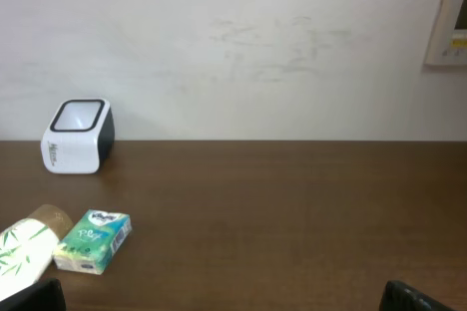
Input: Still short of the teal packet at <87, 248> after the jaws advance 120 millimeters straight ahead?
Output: yes
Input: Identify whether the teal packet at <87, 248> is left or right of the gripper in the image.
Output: Looks like left.
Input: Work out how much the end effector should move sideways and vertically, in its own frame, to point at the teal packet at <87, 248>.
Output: You'd move 134 millimeters left and 127 millimeters down.
